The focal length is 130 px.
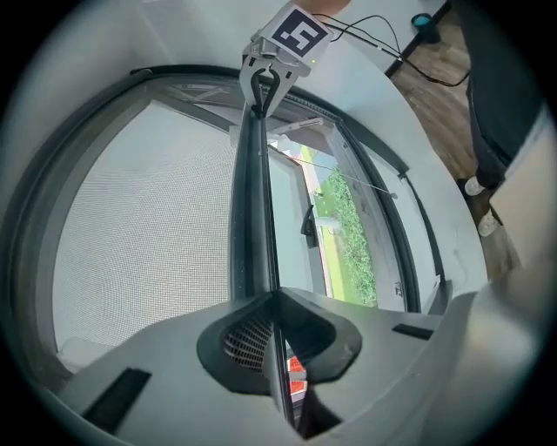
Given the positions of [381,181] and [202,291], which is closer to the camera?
[202,291]

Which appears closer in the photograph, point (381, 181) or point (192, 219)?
point (192, 219)

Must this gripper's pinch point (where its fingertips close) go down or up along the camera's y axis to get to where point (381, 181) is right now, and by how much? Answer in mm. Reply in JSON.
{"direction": "up", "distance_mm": 179}

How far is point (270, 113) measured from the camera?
21.3 cm

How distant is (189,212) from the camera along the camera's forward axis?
0.950 ft

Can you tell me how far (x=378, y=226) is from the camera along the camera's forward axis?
334mm

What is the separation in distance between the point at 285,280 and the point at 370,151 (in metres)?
0.832

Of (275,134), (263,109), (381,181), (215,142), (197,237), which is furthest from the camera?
(275,134)

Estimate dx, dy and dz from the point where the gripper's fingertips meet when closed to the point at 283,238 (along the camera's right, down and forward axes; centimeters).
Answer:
(0.8, 0.4, 36.0)

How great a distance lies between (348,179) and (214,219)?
19.11 inches

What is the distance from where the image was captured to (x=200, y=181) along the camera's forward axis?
0.335m

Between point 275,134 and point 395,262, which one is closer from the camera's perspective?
point 395,262

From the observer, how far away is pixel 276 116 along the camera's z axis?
46.9 cm

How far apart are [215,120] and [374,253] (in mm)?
741

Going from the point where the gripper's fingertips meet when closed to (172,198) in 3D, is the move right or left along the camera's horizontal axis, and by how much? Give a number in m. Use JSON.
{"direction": "left", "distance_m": 0.270}

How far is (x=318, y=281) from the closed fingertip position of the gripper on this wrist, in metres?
0.441

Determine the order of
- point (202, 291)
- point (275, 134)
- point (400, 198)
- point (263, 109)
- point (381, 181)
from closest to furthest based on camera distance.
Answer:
point (263, 109) → point (202, 291) → point (381, 181) → point (275, 134) → point (400, 198)

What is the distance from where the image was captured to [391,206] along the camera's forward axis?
293 millimetres

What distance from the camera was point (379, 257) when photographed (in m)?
0.325

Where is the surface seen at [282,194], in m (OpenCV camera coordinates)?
(0.015, -0.120, 0.560)

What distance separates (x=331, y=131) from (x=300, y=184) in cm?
30.3

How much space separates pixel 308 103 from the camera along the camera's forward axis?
400 millimetres

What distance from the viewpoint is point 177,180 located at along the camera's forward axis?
29.1cm

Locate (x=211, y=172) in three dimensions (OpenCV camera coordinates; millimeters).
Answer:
(-210, -158, 371)

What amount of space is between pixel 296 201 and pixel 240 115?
0.451 metres

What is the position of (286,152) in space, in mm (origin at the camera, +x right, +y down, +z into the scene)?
(40, -352, 617)

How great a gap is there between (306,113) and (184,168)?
501 mm
